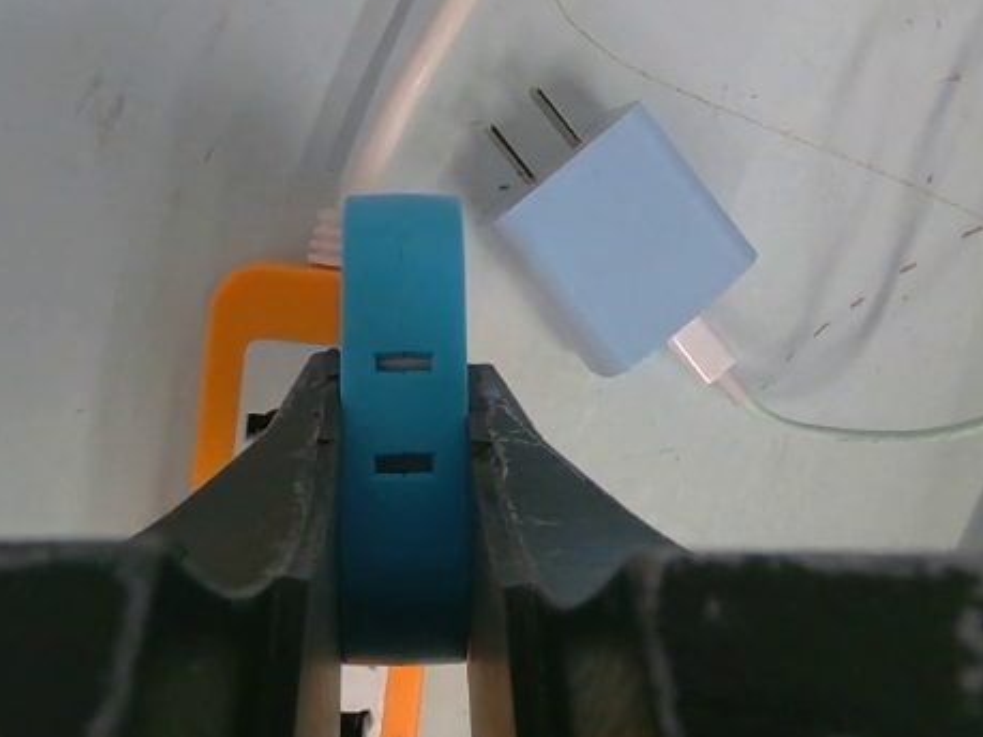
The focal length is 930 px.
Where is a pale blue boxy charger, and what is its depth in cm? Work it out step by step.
Location: (624, 238)
Opposite edges: (530, 271), (680, 156)
Apparent span = √((680 − 530)² + (271 − 156)²) = 189 px
Real span ≈ 3.9 cm
Distance = focal length × real span ÷ apparent span = 930 × 3.9 ÷ 189 = 19.2 cm
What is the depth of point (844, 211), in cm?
22.1
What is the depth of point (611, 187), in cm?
18.6
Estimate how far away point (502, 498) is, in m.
0.092
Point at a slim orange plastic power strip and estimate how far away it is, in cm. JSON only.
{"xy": [277, 298], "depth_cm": 18.0}
